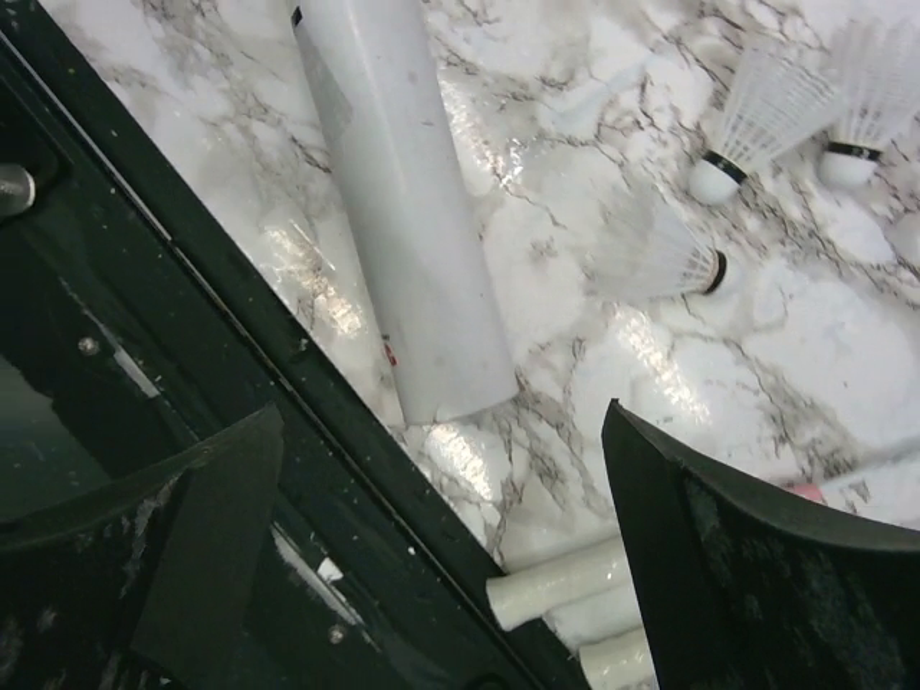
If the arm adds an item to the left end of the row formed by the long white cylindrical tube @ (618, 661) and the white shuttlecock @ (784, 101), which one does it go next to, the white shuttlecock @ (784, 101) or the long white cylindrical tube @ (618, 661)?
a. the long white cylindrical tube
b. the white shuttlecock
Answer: a. the long white cylindrical tube
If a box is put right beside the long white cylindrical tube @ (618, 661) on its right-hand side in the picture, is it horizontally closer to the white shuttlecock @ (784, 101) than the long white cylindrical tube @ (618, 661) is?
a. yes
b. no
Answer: a. yes
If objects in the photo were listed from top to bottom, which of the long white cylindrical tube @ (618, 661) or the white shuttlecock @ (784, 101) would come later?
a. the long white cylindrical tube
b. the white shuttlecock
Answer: a. the long white cylindrical tube
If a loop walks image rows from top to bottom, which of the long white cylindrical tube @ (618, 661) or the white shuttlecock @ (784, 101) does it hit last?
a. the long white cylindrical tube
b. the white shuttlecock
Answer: a. the long white cylindrical tube
